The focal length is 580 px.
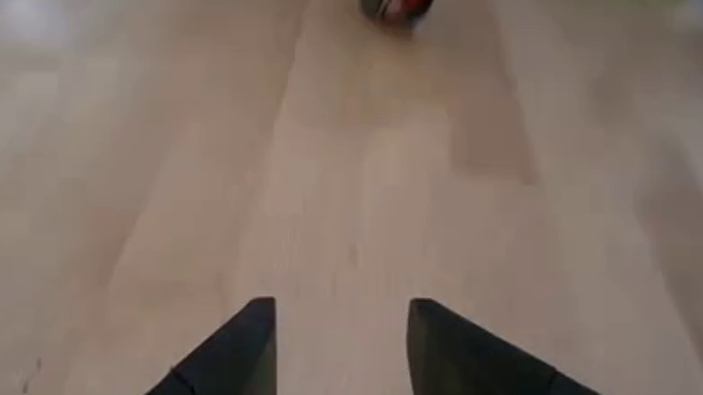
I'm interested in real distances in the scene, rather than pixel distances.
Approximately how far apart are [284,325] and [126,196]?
88 mm

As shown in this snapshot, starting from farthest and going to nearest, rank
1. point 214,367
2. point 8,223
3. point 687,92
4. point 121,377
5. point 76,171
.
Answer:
1. point 687,92
2. point 76,171
3. point 8,223
4. point 121,377
5. point 214,367

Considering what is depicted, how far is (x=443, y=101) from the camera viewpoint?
0.325 metres

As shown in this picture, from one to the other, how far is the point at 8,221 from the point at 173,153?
74 mm

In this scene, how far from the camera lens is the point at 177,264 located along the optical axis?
8.31 inches

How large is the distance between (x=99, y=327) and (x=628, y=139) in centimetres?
28.3

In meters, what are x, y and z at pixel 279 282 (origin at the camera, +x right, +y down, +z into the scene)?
(-0.027, 0.032, 0.214)

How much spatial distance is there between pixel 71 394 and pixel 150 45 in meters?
0.208

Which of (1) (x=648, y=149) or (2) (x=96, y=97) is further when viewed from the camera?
(1) (x=648, y=149)

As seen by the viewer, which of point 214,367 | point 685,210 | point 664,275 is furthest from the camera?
point 685,210

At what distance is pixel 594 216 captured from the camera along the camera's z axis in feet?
0.907

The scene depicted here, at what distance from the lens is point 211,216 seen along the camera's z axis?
0.232 meters

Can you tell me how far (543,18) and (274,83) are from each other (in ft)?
0.717

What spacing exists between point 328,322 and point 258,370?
0.434ft

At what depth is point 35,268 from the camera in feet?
0.646

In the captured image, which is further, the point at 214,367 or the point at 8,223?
the point at 8,223

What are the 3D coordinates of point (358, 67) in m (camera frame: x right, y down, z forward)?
(0.003, -0.074, 0.337)

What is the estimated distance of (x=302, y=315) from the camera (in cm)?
20.6

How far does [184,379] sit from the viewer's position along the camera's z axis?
69 millimetres

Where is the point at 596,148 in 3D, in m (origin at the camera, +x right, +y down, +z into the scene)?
(0.126, -0.025, 0.318)

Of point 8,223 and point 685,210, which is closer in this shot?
point 8,223

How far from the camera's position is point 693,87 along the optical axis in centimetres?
39.0

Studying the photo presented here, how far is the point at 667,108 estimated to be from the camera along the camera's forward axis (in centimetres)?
36.2
